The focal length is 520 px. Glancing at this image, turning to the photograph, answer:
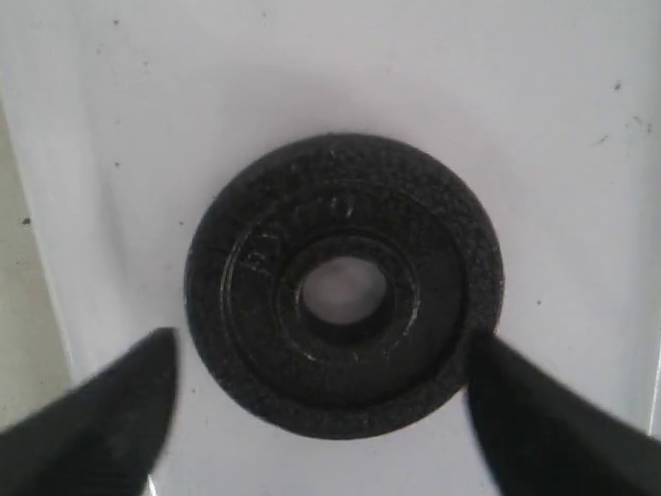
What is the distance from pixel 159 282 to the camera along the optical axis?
0.524 ft

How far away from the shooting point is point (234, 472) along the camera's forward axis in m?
0.18

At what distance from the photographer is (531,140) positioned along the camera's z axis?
15.4 cm

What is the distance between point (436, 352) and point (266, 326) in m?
0.05

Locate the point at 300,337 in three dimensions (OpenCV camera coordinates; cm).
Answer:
(-0.9, 2.6, 15.1)

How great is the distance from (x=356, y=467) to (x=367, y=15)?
0.15 metres

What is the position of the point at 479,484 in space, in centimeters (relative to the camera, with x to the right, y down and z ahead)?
(5.3, 8.4, 18.8)

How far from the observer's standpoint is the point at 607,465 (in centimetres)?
6.8

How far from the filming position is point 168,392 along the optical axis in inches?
4.32

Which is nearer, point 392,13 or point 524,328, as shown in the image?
point 392,13

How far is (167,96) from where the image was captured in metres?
0.14

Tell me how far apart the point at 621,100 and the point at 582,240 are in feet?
0.14

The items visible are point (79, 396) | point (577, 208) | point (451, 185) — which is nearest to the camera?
point (79, 396)

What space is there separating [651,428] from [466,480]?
0.219ft

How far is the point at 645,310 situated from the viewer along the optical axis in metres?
0.17

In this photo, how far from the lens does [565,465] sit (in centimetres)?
7.6

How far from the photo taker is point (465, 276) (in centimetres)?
14.7

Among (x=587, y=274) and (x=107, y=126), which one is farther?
(x=587, y=274)

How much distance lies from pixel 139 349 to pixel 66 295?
0.07 metres

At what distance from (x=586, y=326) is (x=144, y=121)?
152 mm

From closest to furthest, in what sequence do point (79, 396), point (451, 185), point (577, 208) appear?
point (79, 396) → point (451, 185) → point (577, 208)

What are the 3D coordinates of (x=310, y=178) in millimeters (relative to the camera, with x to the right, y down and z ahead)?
(-5, -19, 138)

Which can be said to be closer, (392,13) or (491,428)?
(491,428)
